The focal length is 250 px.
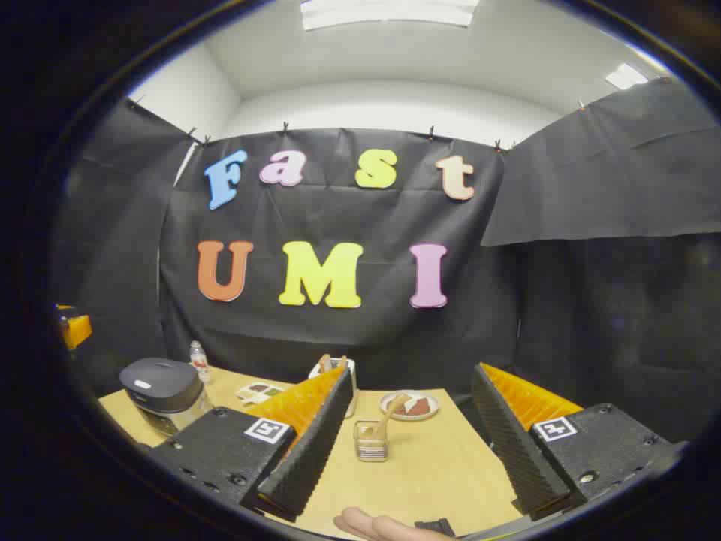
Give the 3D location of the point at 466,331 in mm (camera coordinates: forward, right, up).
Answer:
(982, 467, -318)

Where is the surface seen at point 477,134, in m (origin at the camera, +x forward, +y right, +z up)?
(1.143, 0.667, 0.979)

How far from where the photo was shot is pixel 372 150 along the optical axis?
3.532 feet

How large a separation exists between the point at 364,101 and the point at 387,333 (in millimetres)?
1504

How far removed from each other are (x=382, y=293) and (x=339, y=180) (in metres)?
0.621

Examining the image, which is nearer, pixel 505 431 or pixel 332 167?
pixel 505 431

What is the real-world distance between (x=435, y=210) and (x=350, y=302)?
602 millimetres

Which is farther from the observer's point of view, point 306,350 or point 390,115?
point 390,115

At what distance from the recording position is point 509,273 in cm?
96.8

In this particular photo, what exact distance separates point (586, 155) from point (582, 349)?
0.857 m

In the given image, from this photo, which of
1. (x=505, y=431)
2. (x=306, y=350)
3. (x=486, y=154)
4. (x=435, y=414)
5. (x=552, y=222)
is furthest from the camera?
(x=486, y=154)

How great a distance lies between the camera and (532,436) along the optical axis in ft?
0.165

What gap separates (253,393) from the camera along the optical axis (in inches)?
28.03

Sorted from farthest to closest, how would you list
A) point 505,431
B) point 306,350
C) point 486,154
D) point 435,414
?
point 486,154, point 306,350, point 435,414, point 505,431

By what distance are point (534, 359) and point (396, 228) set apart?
3.014 feet

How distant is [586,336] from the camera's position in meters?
0.541

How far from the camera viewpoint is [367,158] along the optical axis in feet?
3.517

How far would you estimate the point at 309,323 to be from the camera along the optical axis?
39.01 inches

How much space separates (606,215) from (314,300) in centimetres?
118.3

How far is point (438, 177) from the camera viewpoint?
106.1 centimetres

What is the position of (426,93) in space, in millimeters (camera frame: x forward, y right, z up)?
(1213, 365, 1425)

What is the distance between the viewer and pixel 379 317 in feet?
3.234
